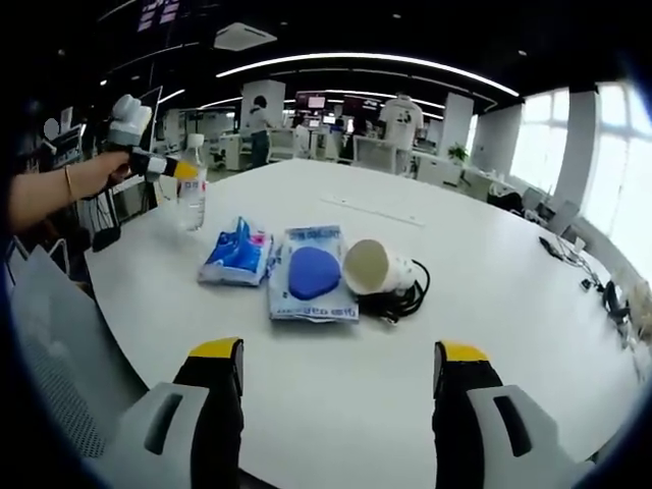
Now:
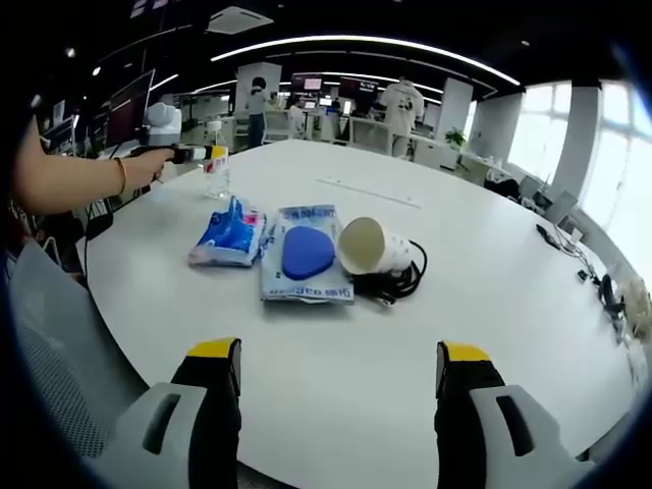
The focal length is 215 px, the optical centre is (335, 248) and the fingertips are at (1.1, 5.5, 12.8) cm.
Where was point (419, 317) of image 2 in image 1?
[422, 334]
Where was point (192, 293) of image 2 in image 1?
[200, 311]
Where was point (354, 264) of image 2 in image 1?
[359, 284]
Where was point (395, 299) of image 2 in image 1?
[399, 317]
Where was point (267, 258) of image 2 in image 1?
[274, 278]
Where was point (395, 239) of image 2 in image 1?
[399, 260]
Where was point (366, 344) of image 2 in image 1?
[370, 362]
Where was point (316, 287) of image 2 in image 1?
[322, 307]
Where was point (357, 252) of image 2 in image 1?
[361, 272]
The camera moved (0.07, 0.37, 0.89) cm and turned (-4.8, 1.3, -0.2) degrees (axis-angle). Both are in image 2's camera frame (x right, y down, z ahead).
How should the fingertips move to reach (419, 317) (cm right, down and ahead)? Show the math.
Match in image 1: (422, 334)
Lens distortion: too large to triangulate
Estimated depth ≈ 24.4 cm
Right of the camera ≈ 10.4 cm
Down from the camera ≈ 8.6 cm
Offset = (right, down, depth) − fingertips = (10.4, 8.6, 24.4) − (1.1, 5.5, 12.8) = (9.3, 3.1, 11.6) cm
If I closed now, would that point be between the fingertips? no
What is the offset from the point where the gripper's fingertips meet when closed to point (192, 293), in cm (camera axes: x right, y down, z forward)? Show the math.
Match in image 1: (200, 311)
Lens distortion: too large to triangulate
Estimated depth ≈ 22.4 cm
Right of the camera ≈ -18.2 cm
Down from the camera ≈ 5.8 cm
Offset = (right, down, depth) − fingertips = (-18.2, 5.8, 22.4) − (1.1, 5.5, 12.8) = (-19.3, 0.3, 9.6) cm
If I closed now, would that point be between the fingertips? no
